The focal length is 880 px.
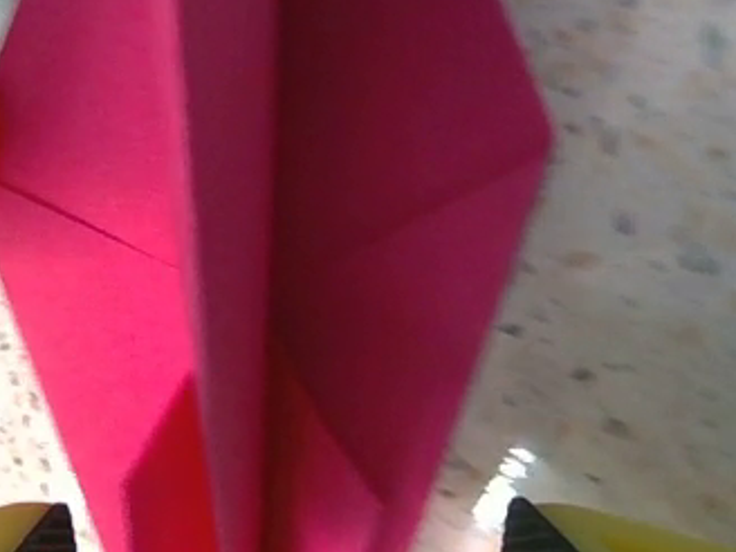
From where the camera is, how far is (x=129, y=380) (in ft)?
0.442

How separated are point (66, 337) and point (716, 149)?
0.318 ft

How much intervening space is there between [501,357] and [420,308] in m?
0.012

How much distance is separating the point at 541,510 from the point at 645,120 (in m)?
0.043

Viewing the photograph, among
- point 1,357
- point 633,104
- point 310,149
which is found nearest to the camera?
point 633,104

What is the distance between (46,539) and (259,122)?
2.00 inches

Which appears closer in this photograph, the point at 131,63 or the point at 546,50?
the point at 546,50

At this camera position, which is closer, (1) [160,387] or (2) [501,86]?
(2) [501,86]

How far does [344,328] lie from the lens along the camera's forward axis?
0.394ft

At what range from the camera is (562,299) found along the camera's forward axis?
0.350ft

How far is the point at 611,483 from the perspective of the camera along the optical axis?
0.106 metres

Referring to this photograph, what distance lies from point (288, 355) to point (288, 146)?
0.096 ft

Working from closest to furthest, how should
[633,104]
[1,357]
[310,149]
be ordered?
[633,104]
[310,149]
[1,357]

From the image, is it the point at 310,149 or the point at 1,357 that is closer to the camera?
the point at 310,149

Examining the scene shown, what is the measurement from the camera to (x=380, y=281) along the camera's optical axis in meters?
0.117

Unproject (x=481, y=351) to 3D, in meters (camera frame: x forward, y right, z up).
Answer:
(0.113, 0.014, -0.009)

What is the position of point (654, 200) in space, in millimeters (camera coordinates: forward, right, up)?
(99, 31, 8)

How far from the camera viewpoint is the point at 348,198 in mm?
118

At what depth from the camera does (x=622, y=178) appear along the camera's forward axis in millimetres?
101

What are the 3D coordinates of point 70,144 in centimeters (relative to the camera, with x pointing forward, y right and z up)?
(12.8, -4.5, 2.0)

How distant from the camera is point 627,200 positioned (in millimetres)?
101

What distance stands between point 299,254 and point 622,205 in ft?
0.143

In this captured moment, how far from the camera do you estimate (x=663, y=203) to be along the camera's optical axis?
9.9cm
